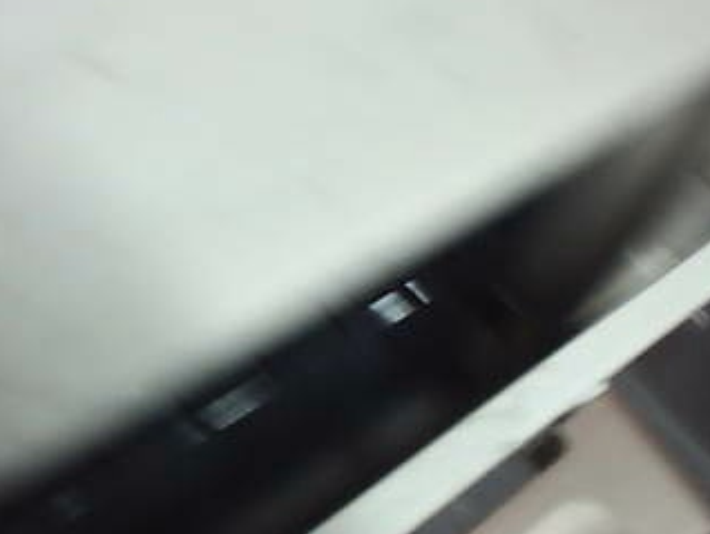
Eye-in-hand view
Hey, which is nearer the camera, point 376,86 or point 23,311? Reply in plain English. Point 23,311 is nearer the lens.
How far off is point 161,168 from whoever took this picture in inches? Reply in plain English. It's about 5.3 inches away.
How far back from the lens is point 188,10 in inches? Reply in plain English. About 5.9 inches from the camera.
Find the distance between point 373,262 and the camera. I need it in inches. Reply in plain English. It's roughly 5.3 inches from the lens.
Give me the range from the camera to point 119,65. I need it in inches. Reply in plain English. 5.6 inches, roughly.
How far does the camera sit from point 152,485 in inches? Reply in plain English. It's 5.7 inches away.
Please determine how far apart point 152,485 and point 119,65 are. I need it in inches. Reply in plain English. Straight line: 2.3 inches.
